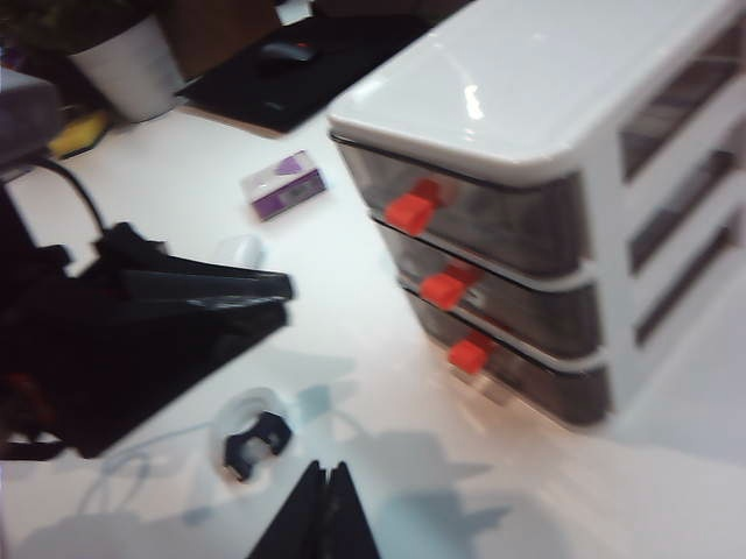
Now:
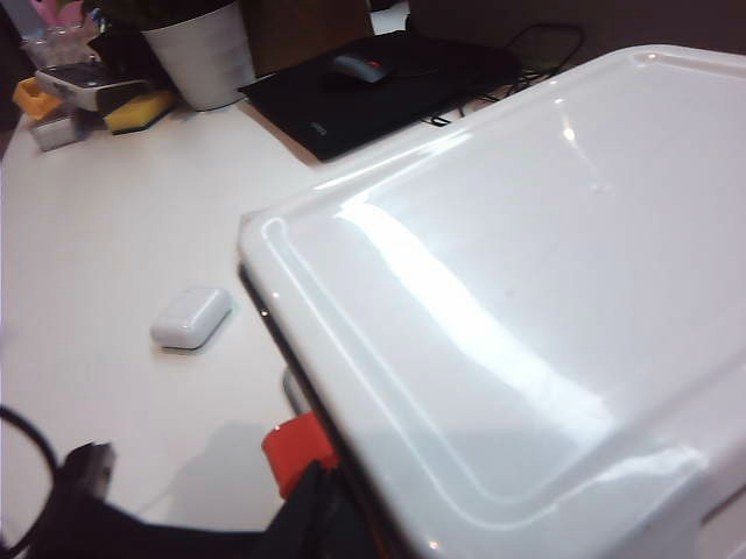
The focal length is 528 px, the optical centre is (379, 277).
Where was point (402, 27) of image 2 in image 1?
[309, 14]
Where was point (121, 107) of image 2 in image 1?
[63, 132]
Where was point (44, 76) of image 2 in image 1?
out of view
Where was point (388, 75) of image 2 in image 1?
[318, 52]
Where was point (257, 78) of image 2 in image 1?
[186, 82]
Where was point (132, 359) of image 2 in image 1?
hidden
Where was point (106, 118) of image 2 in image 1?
[50, 144]
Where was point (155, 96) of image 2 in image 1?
[91, 116]
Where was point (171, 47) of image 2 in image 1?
[102, 65]
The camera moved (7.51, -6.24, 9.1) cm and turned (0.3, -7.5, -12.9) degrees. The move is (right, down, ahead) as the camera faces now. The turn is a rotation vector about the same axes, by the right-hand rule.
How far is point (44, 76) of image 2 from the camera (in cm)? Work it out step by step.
In image 1: out of view, so can't triangulate
Estimated depth ≈ 95.2 cm
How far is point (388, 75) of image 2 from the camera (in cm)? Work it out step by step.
In image 1: (318, 52)
Lens distortion: small
Corrected for the turn = (318, 52) rotated by (-0.3, 7.5, 12.9) degrees = (438, 55)
Shift in x = 438 - 388 = 50 px
Pixels from centre = 438 - 379 = 59 px
Depth = (focal length · move right - pixels from centre · move ahead) / shift = (528 · 7.51 - 59 · 9.1) / 50 = (3965.28 - 536.9) / 50 = 3428.38 / 50 = 68.6 cm
